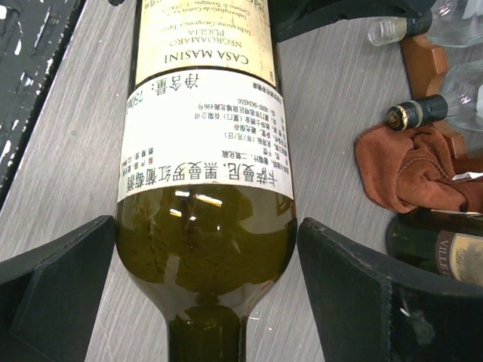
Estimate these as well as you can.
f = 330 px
<question>Pushing the wine bottle @ (481, 103) from its right side in the image, would it travel toward the edge or the middle of the photo?</question>
<answer>the middle</answer>
<question>With pixel columns counted from the left edge, is the centre column minus the wine bottle @ (481, 103)'s column positive or negative?</question>
<answer>negative</answer>
